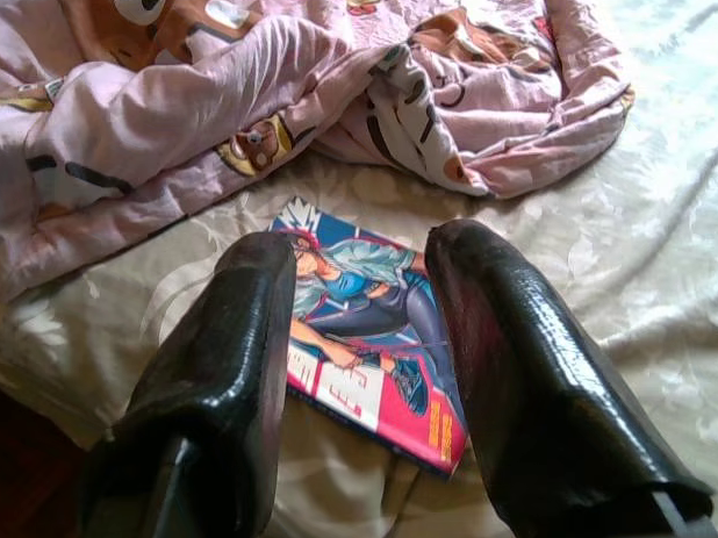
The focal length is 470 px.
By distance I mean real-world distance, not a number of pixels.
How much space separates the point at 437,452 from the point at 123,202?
0.315 meters

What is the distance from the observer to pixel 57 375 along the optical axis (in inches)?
14.25

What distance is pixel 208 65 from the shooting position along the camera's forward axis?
0.376m

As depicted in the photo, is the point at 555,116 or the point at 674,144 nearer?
the point at 555,116

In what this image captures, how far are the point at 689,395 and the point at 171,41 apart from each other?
548mm

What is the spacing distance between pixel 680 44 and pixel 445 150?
1.877 ft

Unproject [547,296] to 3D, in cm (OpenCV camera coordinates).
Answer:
(2.7, 0.4, 6.7)

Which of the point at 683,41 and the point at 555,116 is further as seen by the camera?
the point at 683,41

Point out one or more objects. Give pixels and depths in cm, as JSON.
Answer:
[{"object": "comic book", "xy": [361, 330], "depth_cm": 34.6}]

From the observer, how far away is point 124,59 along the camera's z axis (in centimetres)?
47.5

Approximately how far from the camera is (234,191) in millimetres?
429

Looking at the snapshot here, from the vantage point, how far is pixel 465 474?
0.985 ft

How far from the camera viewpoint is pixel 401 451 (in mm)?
295

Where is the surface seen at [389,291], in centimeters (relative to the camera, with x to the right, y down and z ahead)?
(2.5, 1.8, 37.0)

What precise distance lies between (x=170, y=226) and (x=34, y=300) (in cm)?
11.9

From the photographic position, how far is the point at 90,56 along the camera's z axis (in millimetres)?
460

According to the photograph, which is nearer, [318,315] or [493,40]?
[318,315]

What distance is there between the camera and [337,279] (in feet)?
1.231
